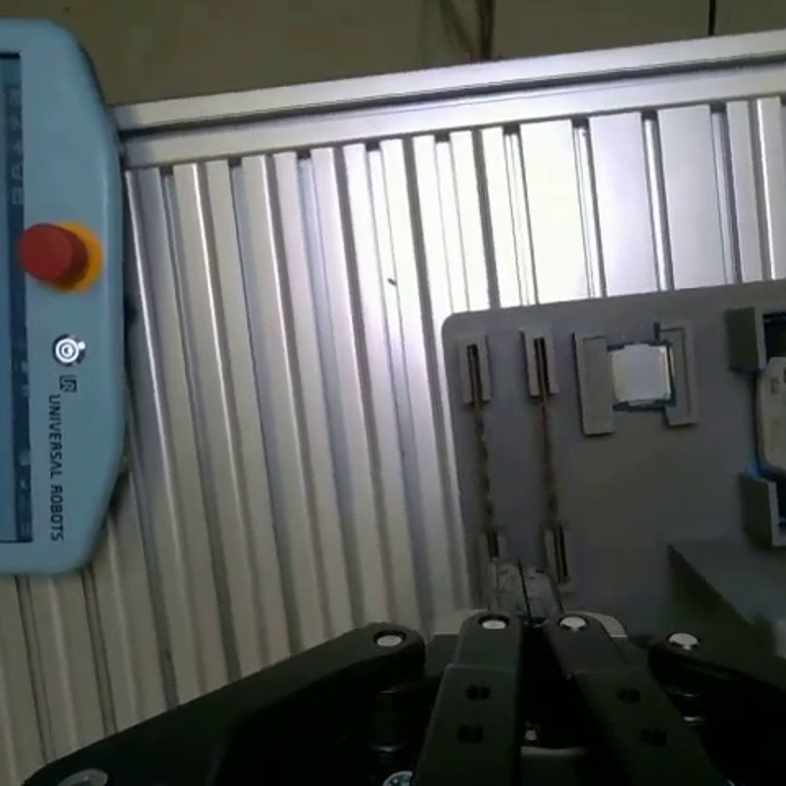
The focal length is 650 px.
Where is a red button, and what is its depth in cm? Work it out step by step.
Pixel: (53, 254)
Edge pixels: (41, 278), (65, 230)
Apparent size = sqrt((65 - 41)^2 + (278 - 230)^2) = 54 px
Physical size ≈ 2.7 cm
Depth = focal length * physical size / apparent size = 650 * 2.7 / 54 = 32.5 cm
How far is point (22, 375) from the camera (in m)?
0.346
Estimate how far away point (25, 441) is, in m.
0.349
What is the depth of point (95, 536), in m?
0.355
